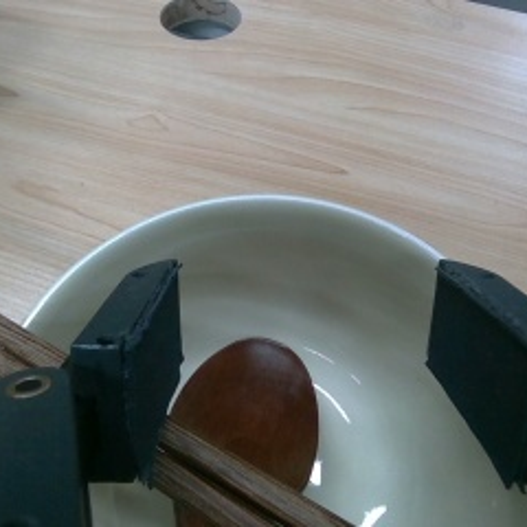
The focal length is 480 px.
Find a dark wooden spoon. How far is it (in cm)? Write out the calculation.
Position in the image: (251, 405)
Opposite edges: (201, 369), (316, 432)
Apparent size = sqrt((316 - 201)^2 + (432 - 369)^2) = 131 px
True size: about 3.9 cm
Depth = focal length * true size / apparent size = 480 * 3.9 / 131 = 14.3 cm
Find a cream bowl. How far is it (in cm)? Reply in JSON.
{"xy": [262, 207], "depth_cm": 12.8}
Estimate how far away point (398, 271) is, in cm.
12.9
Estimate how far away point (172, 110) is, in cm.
24.6
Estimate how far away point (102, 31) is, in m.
0.280
